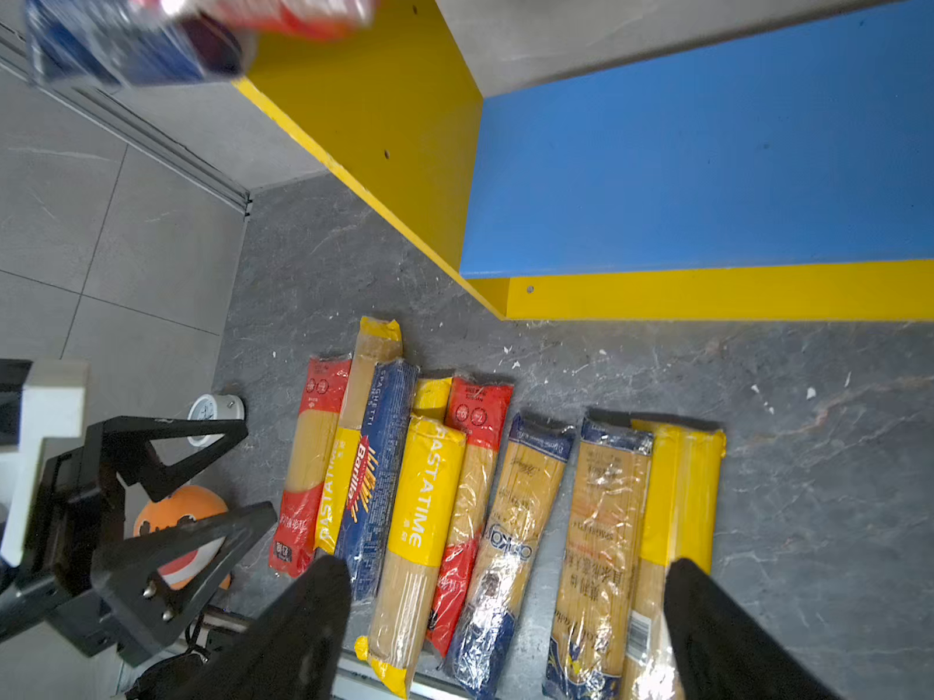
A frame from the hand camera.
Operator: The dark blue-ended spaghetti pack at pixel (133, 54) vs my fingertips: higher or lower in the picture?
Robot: higher
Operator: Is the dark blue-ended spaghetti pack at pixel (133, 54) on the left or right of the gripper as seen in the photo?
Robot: left
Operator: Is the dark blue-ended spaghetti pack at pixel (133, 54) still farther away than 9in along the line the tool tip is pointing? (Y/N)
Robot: N
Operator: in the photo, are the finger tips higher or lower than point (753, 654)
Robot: higher
